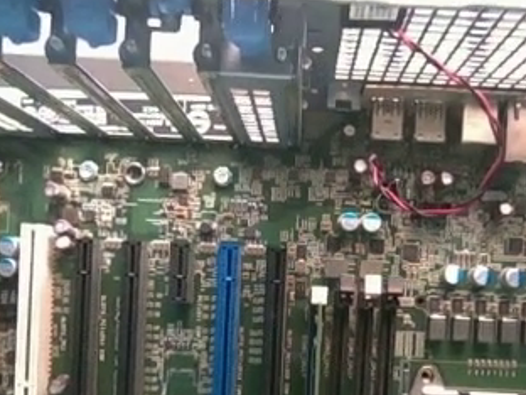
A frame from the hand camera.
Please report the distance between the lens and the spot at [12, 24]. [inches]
7.2 inches
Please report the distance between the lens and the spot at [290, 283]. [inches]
11.3 inches
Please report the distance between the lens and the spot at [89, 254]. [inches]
11.2 inches
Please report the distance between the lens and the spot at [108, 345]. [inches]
11.4 inches
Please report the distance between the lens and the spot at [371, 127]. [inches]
10.9 inches
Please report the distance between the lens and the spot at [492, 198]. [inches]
11.3 inches
